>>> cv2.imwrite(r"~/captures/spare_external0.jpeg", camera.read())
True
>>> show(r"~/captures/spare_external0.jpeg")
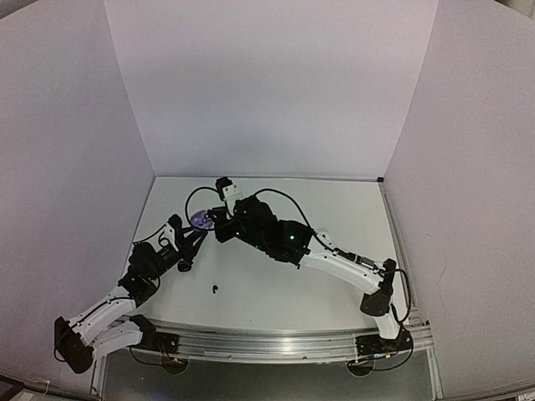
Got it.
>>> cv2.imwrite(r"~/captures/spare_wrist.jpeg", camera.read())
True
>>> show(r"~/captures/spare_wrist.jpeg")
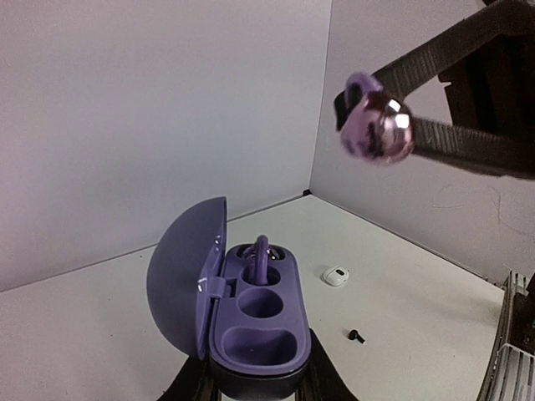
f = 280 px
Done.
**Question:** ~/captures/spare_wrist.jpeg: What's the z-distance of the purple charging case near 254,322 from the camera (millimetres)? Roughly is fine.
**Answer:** Around 68 mm

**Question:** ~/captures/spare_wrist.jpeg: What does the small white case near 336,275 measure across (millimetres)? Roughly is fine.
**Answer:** Around 50 mm

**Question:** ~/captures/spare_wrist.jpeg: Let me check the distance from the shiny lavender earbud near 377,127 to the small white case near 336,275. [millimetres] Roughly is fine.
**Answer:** Around 547 mm

